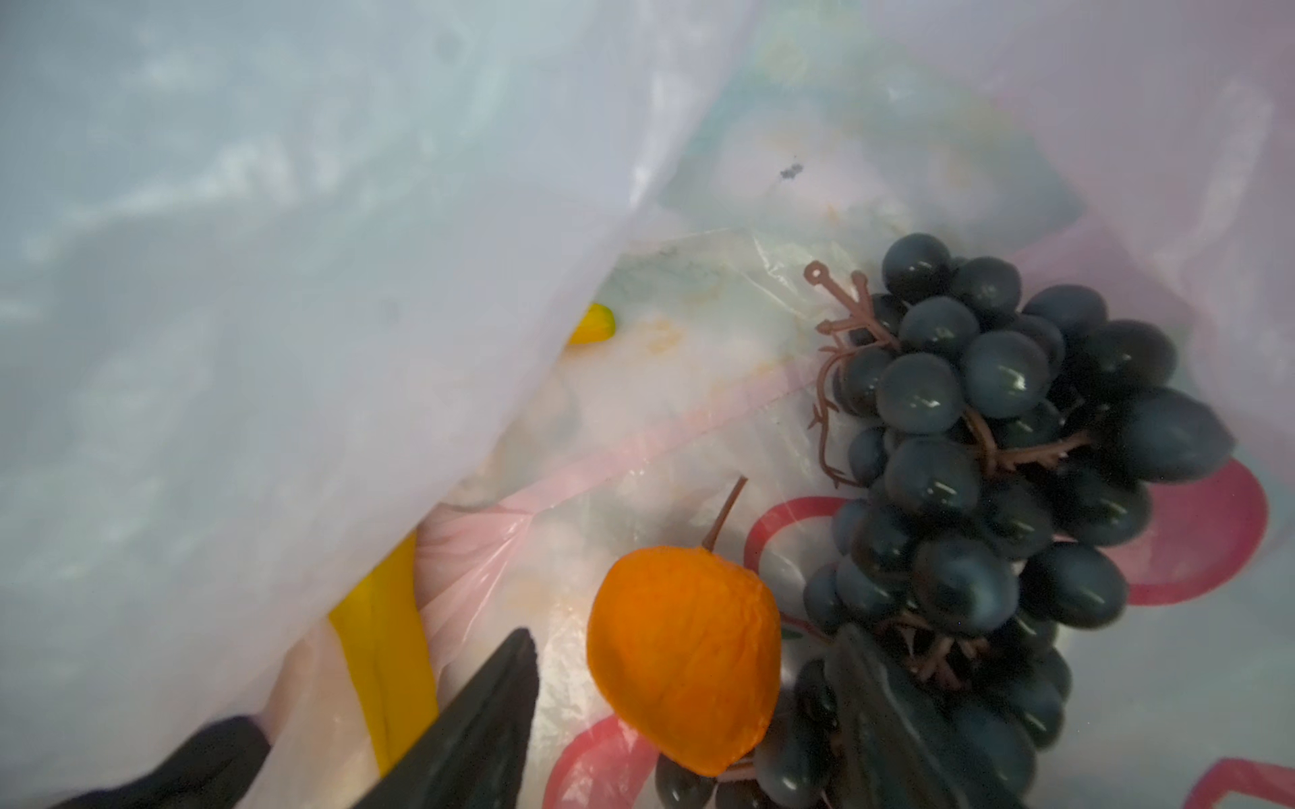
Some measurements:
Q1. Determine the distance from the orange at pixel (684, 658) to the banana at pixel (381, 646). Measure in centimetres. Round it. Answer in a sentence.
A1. The Euclidean distance from the orange at pixel (684, 658) to the banana at pixel (381, 646) measures 9 centimetres.

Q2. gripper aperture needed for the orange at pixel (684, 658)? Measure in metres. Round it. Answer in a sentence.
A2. To fit around the orange at pixel (684, 658), the fingers should spread 0.05 metres.

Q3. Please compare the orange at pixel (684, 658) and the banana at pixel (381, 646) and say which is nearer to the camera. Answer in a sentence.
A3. Of the two, the orange at pixel (684, 658) and the banana at pixel (381, 646), the one nearest the camera is the orange.

